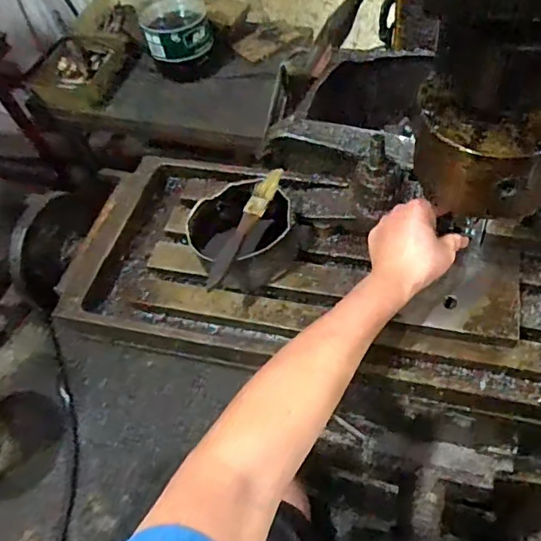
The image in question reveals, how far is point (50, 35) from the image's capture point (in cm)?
210.8

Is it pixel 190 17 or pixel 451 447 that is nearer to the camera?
pixel 451 447

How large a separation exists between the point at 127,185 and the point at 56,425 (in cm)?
101.0

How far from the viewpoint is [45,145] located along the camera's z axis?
1899 mm

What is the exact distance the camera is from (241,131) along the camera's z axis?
5.138ft

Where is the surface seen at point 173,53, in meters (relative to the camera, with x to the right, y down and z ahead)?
(-0.253, -0.579, 1.392)

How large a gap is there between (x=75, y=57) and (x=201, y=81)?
36.0 centimetres

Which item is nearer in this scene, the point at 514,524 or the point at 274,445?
the point at 274,445

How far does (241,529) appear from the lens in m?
0.307

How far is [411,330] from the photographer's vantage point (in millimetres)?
491

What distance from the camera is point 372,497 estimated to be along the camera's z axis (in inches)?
45.56

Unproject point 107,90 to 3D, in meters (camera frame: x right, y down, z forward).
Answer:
(-0.480, -0.539, 1.586)

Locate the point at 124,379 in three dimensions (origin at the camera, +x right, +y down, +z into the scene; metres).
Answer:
(-0.399, 0.299, 1.498)

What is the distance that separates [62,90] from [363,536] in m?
1.384

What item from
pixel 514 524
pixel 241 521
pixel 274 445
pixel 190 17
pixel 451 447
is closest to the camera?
pixel 241 521

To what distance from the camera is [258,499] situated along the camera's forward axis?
0.325 metres

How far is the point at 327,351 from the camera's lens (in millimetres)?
387

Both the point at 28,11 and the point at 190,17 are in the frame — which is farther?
the point at 28,11

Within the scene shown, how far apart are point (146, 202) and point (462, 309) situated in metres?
0.413

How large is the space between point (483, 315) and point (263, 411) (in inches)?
9.69

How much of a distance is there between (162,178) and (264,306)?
0.259 m

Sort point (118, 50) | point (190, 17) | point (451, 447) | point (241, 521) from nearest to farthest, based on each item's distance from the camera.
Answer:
point (241, 521) → point (451, 447) → point (190, 17) → point (118, 50)

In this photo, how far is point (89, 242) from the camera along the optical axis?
2.080ft
